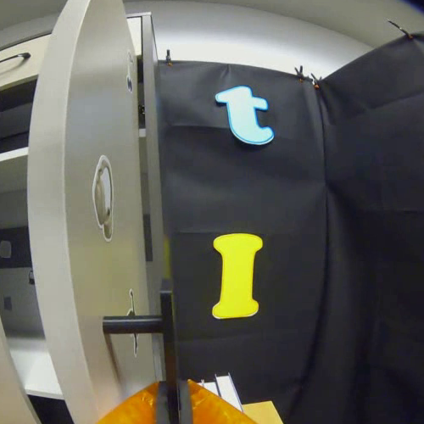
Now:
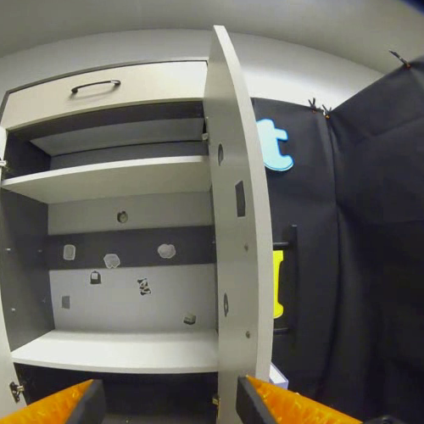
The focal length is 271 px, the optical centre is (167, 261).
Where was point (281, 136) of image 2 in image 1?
[261, 105]
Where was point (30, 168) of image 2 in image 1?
out of view
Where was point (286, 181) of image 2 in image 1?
[265, 156]
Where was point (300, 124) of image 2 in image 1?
[284, 93]
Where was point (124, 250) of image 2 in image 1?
hidden
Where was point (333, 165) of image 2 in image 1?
[320, 138]
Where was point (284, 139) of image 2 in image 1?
[263, 109]
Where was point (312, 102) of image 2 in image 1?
[299, 70]
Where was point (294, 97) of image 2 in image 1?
[279, 65]
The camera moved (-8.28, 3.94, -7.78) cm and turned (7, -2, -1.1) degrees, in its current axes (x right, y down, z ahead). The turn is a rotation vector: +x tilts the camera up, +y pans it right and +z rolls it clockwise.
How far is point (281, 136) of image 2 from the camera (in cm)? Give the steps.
In image 1: (261, 105)
Lens distortion: too large to triangulate
Depth ~ 95.0 cm
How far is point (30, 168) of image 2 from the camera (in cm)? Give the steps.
In image 1: out of view, so can't triangulate
Depth ~ 65.9 cm
